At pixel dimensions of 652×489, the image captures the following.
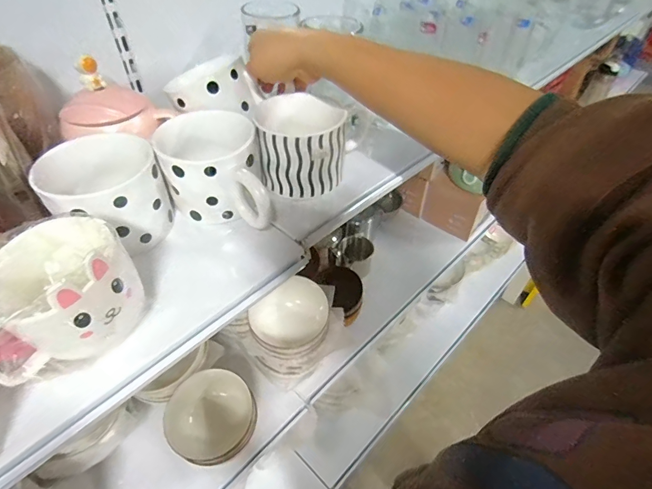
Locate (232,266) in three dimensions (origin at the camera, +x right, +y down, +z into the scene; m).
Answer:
(-0.091, 0.021, 0.373)

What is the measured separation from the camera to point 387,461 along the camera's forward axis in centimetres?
130.2

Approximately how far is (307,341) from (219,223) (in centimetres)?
31.6

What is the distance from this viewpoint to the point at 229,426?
582 mm

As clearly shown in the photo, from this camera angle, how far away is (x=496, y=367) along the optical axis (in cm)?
141.5

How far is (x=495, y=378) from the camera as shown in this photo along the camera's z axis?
55.14 inches

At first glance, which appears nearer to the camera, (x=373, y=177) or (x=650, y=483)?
(x=650, y=483)

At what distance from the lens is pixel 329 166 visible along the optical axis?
1.336ft

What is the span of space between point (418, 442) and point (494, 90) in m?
1.349

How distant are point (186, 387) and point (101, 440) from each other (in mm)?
127

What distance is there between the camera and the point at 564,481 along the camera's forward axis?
195 mm

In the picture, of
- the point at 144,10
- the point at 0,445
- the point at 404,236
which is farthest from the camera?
the point at 404,236

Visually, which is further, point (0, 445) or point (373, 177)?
point (373, 177)

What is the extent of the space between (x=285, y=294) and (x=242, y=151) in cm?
32.1

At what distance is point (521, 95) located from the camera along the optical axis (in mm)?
282

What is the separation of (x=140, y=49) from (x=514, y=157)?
1.415 feet

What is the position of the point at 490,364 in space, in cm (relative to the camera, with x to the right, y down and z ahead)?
(61.2, 44.9, 143.5)

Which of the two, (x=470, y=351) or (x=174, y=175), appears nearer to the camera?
(x=174, y=175)

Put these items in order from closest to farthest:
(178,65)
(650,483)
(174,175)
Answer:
(650,483) → (174,175) → (178,65)

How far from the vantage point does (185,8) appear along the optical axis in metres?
0.471

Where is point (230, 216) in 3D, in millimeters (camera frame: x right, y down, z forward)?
(-99, -29, 399)

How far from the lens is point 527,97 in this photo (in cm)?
28.0

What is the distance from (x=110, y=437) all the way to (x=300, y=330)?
31.2cm
